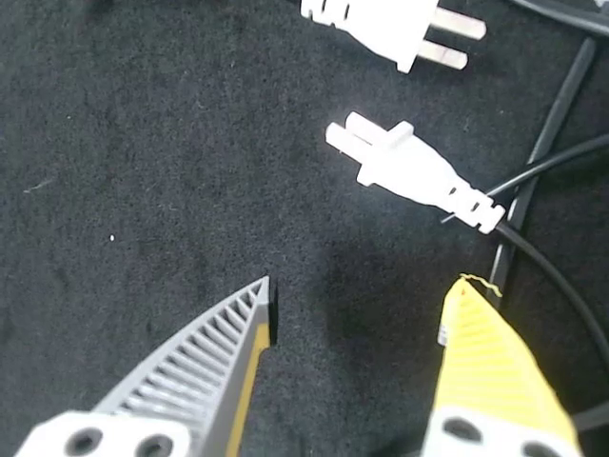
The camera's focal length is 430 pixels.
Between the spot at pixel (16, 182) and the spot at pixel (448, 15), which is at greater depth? The spot at pixel (16, 182).
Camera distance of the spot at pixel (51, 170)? 18.6 centimeters.
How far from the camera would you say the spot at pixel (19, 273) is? 18.5 centimeters.
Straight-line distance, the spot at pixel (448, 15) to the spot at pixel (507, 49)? 2.4 centimeters.
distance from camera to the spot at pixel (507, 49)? 13.2 centimeters.
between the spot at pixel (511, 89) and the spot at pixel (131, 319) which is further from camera The spot at pixel (131, 319).
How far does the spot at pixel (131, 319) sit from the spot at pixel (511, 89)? 15.2 centimeters.
